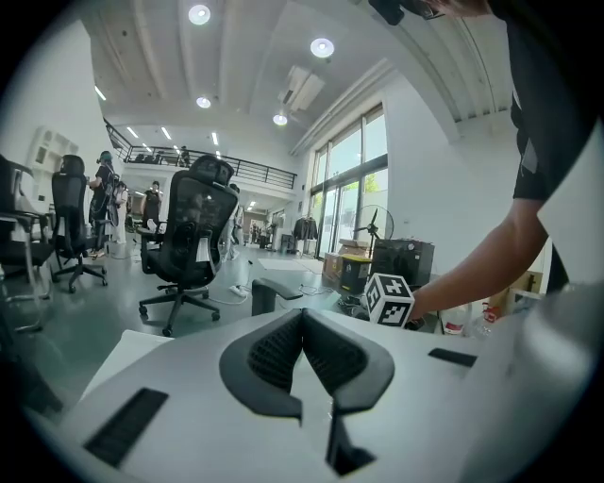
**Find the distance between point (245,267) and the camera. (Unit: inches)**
111.2 in.

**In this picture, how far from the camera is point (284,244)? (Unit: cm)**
659.6 cm.

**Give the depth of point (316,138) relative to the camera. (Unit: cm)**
532.5 cm.

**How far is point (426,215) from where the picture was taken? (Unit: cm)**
182.5 cm.

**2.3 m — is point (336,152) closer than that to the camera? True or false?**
False.

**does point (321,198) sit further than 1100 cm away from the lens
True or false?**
False.

